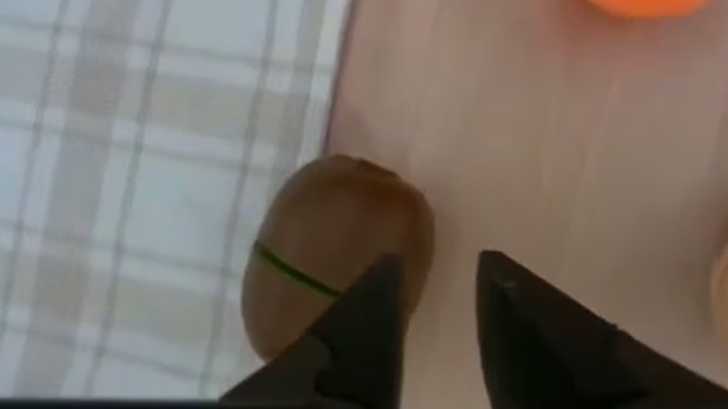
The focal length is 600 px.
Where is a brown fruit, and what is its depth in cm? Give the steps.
Location: (351, 215)
Endpoints: (245, 272), (431, 220)
Apparent span = √((431 − 245)² + (272 − 220)²) = 193 px
Real span ≈ 5.2 cm
Distance from the camera = focal length × real span / apparent span = 600 × 5.2 / 193 = 16.2 cm
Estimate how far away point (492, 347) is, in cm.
9.2
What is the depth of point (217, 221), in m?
0.19
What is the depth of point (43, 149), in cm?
20.0
